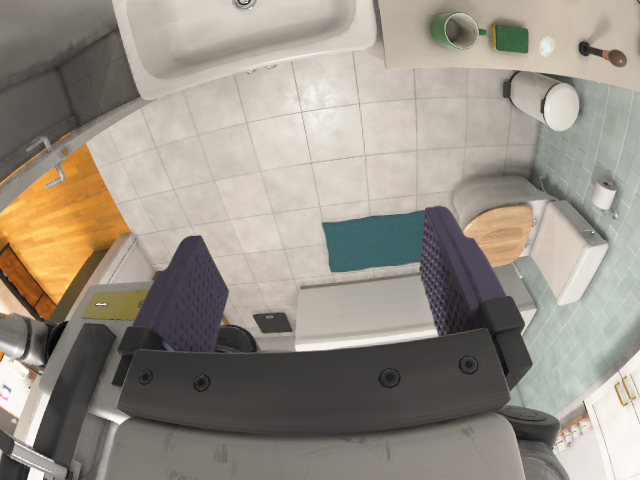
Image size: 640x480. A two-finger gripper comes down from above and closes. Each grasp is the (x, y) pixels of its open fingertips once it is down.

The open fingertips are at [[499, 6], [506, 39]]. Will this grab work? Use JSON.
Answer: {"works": false, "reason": "finger_hits_object"}

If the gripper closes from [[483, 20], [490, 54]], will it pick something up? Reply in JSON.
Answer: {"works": false, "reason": "slips"}

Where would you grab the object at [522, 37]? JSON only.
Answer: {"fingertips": [[507, 22], [507, 54]]}

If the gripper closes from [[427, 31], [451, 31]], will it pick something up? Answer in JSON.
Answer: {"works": true}

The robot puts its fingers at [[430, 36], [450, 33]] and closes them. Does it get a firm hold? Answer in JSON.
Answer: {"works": true}

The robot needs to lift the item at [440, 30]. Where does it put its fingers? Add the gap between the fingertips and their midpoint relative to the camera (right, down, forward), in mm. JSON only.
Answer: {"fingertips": [[442, 47], [443, 9]], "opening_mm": 84, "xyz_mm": [250, -429, 464]}

